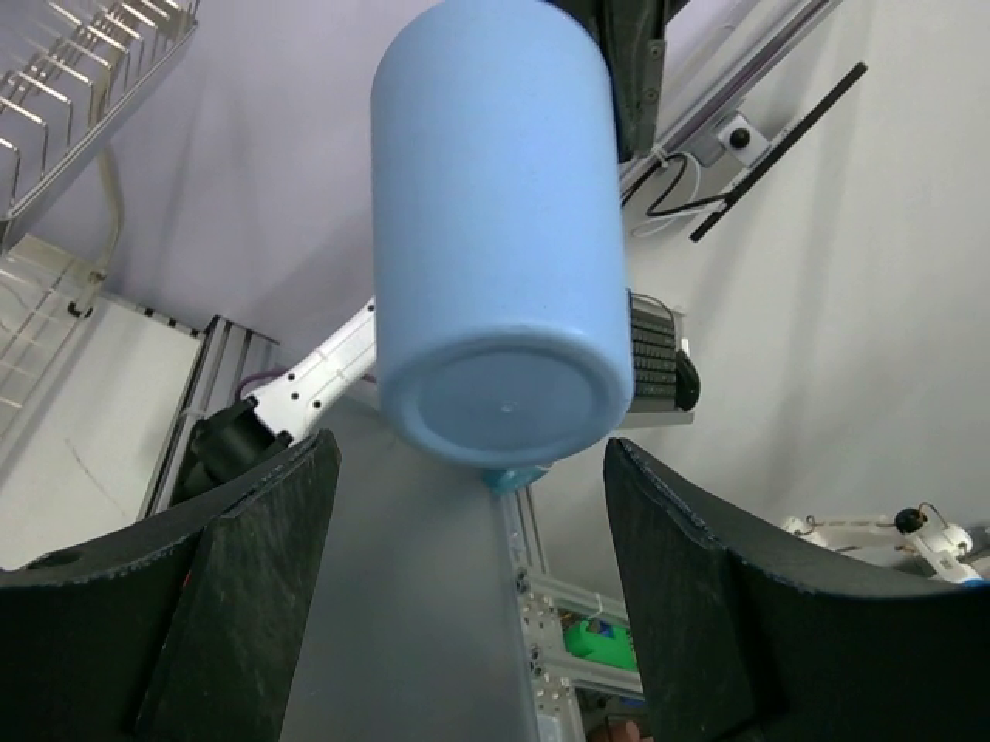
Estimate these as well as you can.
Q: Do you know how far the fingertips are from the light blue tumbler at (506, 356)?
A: My estimate: 31mm.
